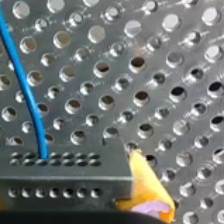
| lens-to-grey connector located at (x=58, y=175) distance | 109 millimeters. |
| more distant: the spot at pixel (x=193, y=102) or the spot at pixel (x=99, y=179) | The spot at pixel (x=193, y=102). |
| the spot at pixel (x=206, y=16) observed depth | 233 millimeters. |
| sensor-to-spot at pixel (x=0, y=69) distance | 245 millimeters. |
| camera depth of the spot at pixel (x=202, y=54) | 240 millimeters. |
| estimated 3D distance, the grey connector located at (x=58, y=175) to the spot at pixel (x=99, y=179) | 10 millimeters. |
| depth to the spot at pixel (x=172, y=25) | 236 millimeters. |
